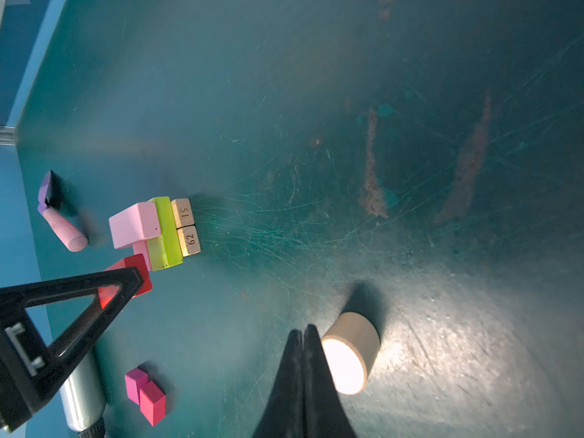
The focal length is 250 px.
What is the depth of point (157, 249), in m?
0.215
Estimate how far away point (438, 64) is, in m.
0.122
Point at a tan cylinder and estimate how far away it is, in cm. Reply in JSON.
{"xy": [351, 339], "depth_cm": 13.3}
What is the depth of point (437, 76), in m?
0.123
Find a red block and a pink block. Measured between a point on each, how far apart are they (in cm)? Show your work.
Red block: at (152, 396), depth ≈ 29.4 cm
Pink block: at (134, 225), depth ≈ 21.3 cm
Difference across the image ≈ 20.1 cm
Depth difference = 29.4 - 21.3 = 8.1 cm
Total distance = sqrt(difference across the image^2 + depth difference^2) = sqrt(20.1^2 + 8.1^2) = 21.7 cm
